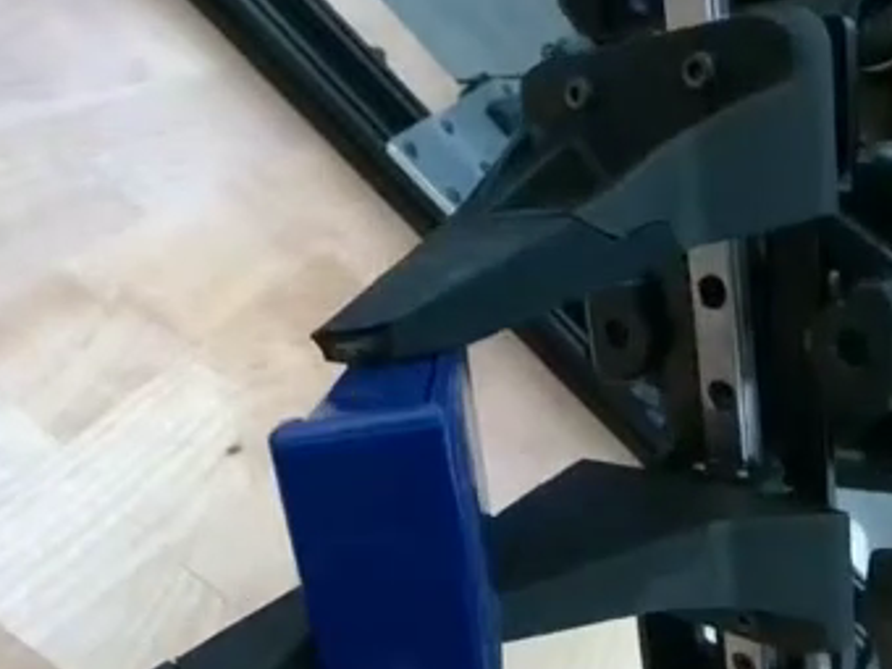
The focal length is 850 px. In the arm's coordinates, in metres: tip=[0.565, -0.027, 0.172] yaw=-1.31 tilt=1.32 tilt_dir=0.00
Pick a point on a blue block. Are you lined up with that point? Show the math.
Blue block: at (373, 460)
Spot straight below the gripper: (528, 641)
Offset right in the image ≈ -0.041 m
Offset up in the image ≈ -0.013 m (as if seen from straight overhead; perspective puts the point's pixel above the landing spot)
Image right, in the arm's axes = (cos(yaw), sin(yaw)) = (cos(-1.31), sin(-1.31)) = (0.258, -0.966)
Image up, in the arm's axes = (-sin(yaw), cos(yaw)) = (0.966, 0.258)
Move = offset right × image right + offset up × image up = -0.041 × (0.258, -0.966) + (-0.013) × (0.966, 0.258) = (-0.023, 0.036) m
Goal = tip + move = (0.565, -0.027) + (-0.023, 0.036) = (0.542, 0.009) m
Distance to move = √((-0.023)² + 0.036²) = 0.043 m
Lined up (within 0.02 m)? 0.043 ≥ 0.02, so no
